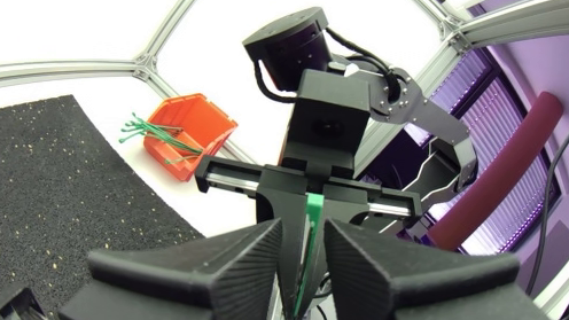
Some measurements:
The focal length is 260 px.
<question>If I'm looking through this camera, how far away is the spot at (241, 181)?</question>
<answer>0.18 m</answer>
<question>Now determine: the spot at (192, 185) or the spot at (204, 297), which is farther from the camera?</question>
<answer>The spot at (192, 185)</answer>
<question>Which one is farther, camera-wise: the spot at (464, 223) or the spot at (126, 106)?</question>
<answer>The spot at (464, 223)</answer>
<question>I need to know which of the spot at (412, 162) and the spot at (337, 28) is farther from the camera.</question>
<answer>The spot at (412, 162)</answer>
